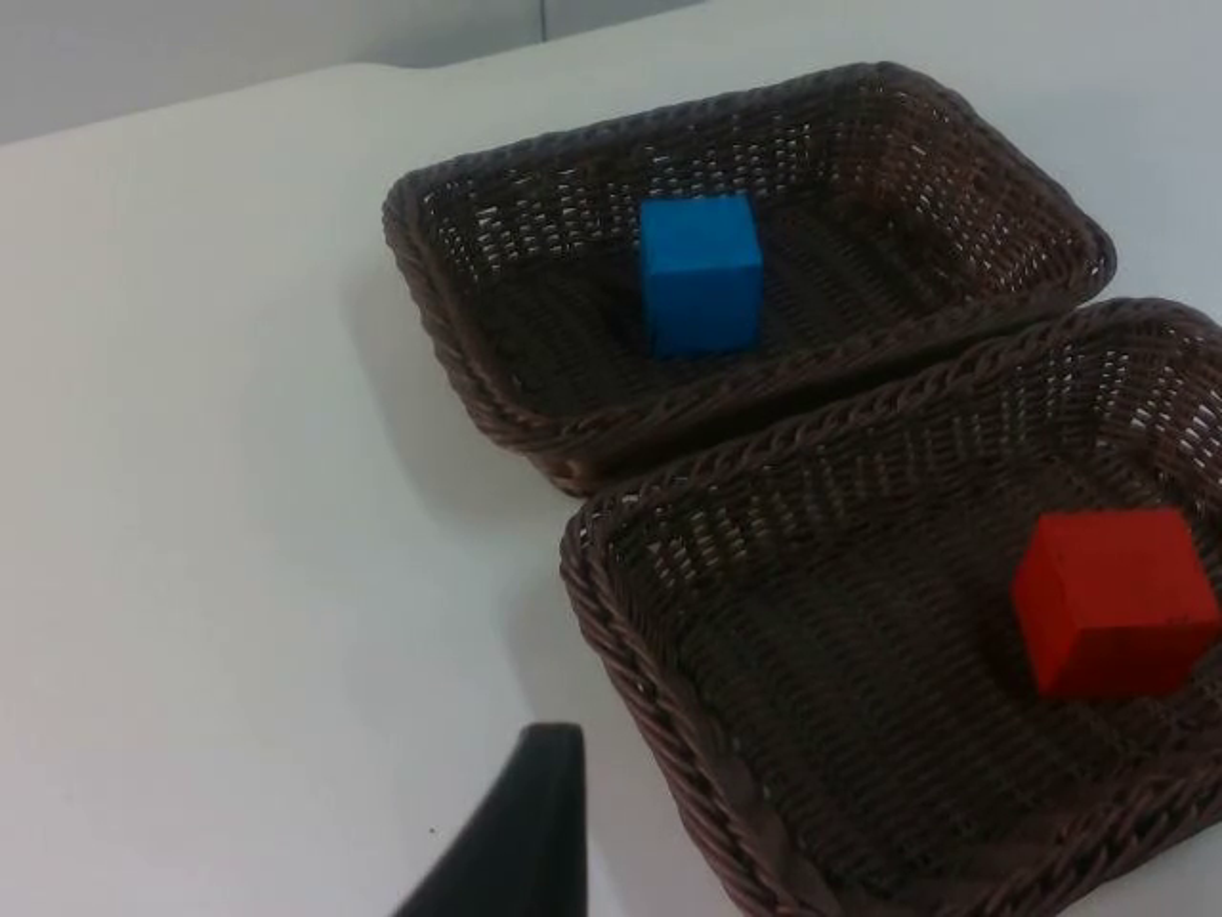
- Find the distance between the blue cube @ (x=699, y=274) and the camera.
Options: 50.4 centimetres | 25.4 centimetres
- 50.4 centimetres
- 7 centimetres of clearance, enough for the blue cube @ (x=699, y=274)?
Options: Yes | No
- Yes
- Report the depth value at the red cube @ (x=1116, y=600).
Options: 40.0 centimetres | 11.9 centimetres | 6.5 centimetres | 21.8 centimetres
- 40.0 centimetres
